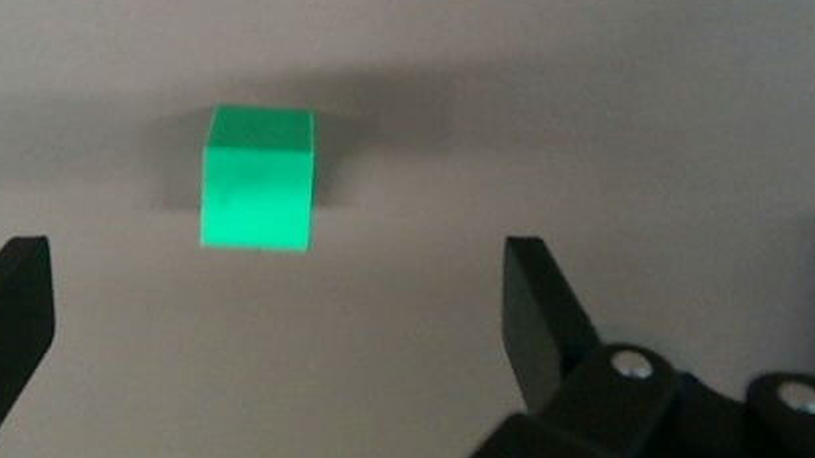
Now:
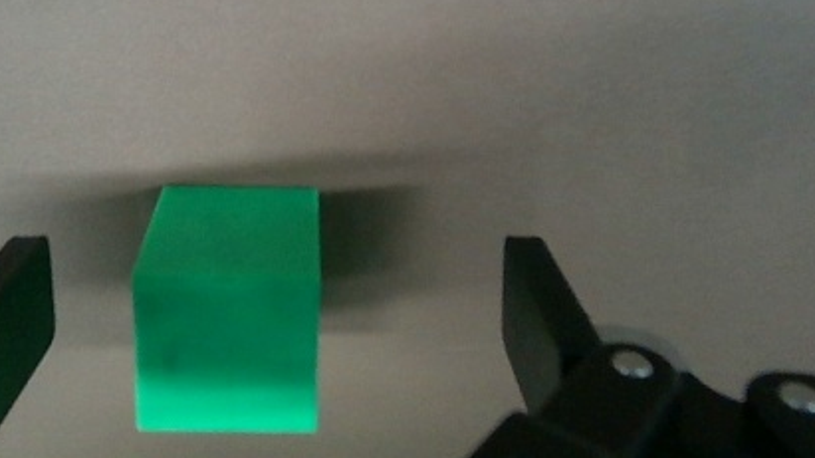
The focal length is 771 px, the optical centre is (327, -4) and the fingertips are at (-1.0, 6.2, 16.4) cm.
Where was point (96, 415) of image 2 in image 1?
[164, 239]
